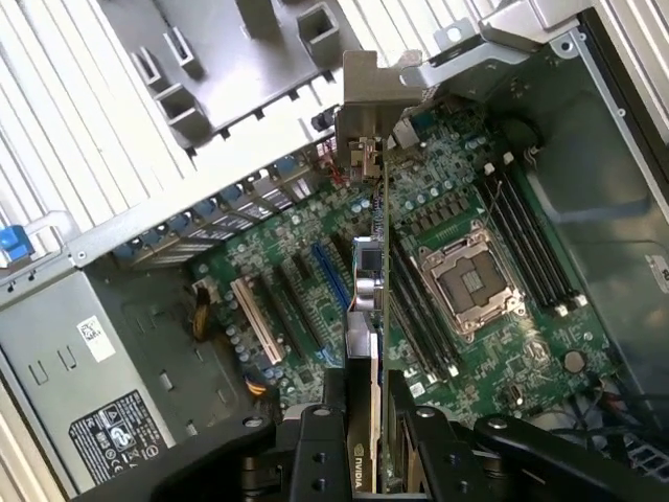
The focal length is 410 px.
The gpu at pixel <368, 283> sits 16 centimetres from the camera.
Along the camera's viewing axis, the processor socket at pixel <465, 276> is 39 centimetres out.
The spot at <644, 255> lies at roughly 29 centimetres from the camera.
Checking the spot at <38, 318> against the spot at <384, 55>, the one with less depth is the spot at <38, 318>.
